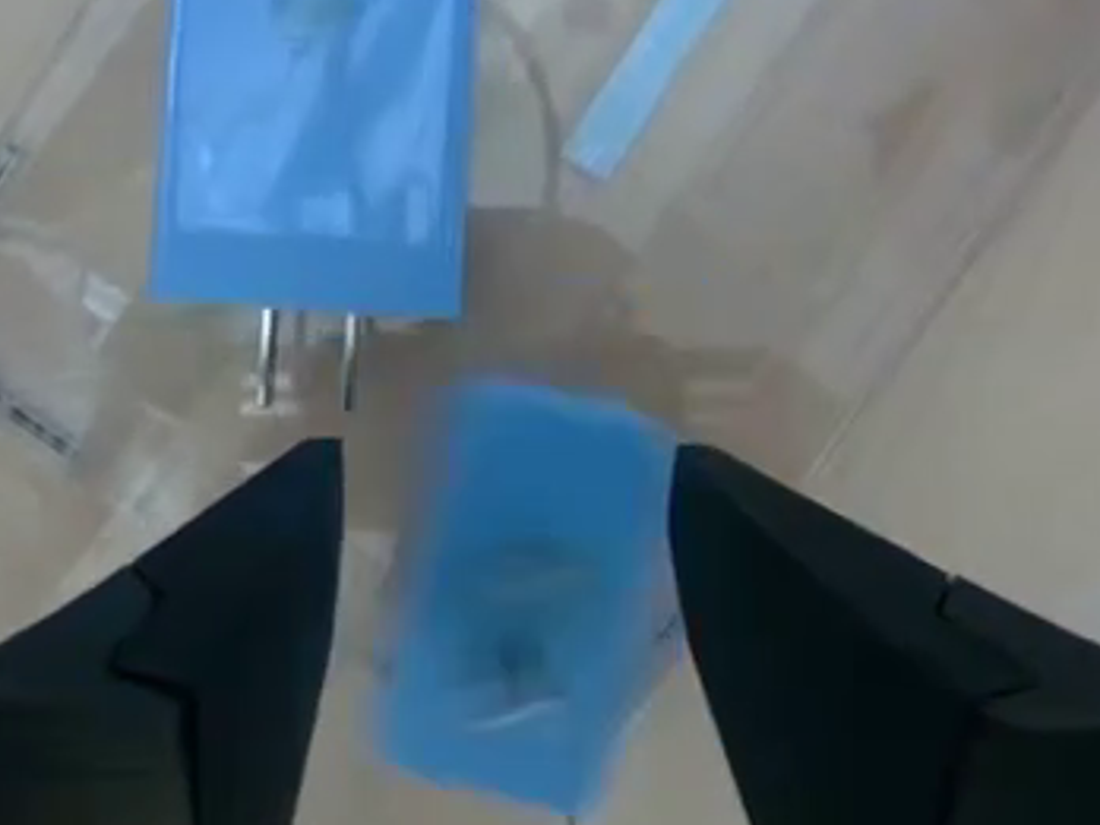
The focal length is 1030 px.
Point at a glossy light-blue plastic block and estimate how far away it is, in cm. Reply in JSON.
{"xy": [311, 219], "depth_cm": 14.4}
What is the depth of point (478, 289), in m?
0.174
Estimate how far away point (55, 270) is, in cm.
17.8
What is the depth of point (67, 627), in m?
0.065
